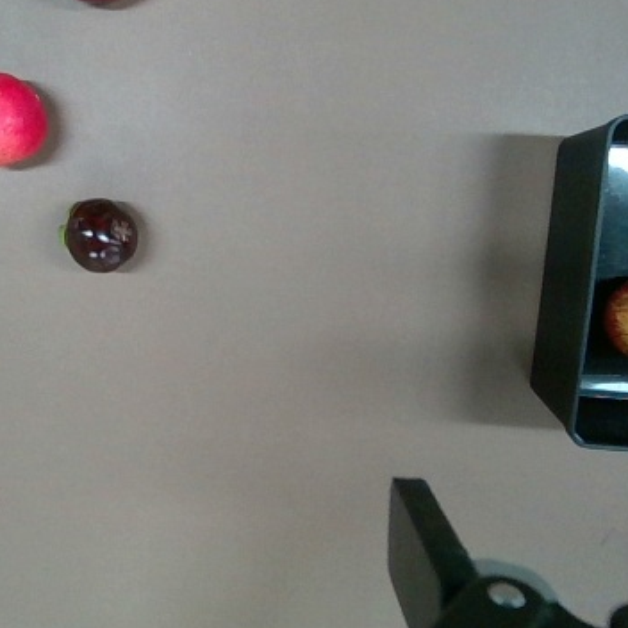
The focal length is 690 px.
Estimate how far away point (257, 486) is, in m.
0.626
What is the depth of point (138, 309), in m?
0.613
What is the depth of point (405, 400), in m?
0.610
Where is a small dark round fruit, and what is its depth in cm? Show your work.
Position in the image: (99, 234)
Endpoints: (72, 207), (126, 262)
Span in pixels = √((126 - 72)² + (262 - 207)²) = 77 px
Physical span ≈ 6.2 cm
Distance = focal length · physical span / span in pixels = 690 · 6.2 / 77 = 55.6 cm
